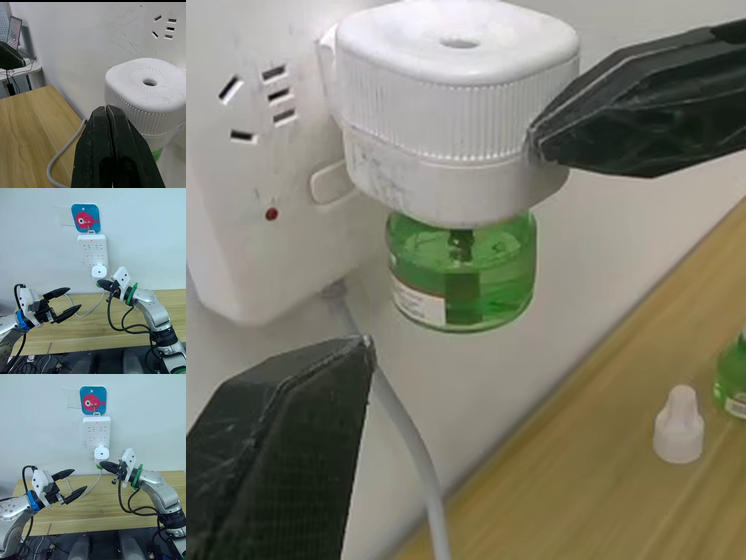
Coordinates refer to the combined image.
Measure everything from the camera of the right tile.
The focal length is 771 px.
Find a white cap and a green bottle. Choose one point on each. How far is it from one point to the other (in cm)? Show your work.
White cap: at (677, 425), depth ≈ 38.0 cm
Green bottle: at (461, 266), depth ≈ 19.5 cm
Offset in the image plane ≈ 10.7 cm
Depth offset = 38.0 − 19.5 = 18.5 cm
Distance = √(offset in the image plane² + depth offset²) = √(10.7² + 18.5²) = 21.4 cm
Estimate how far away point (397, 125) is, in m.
0.164
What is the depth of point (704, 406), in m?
0.424
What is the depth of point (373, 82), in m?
0.163
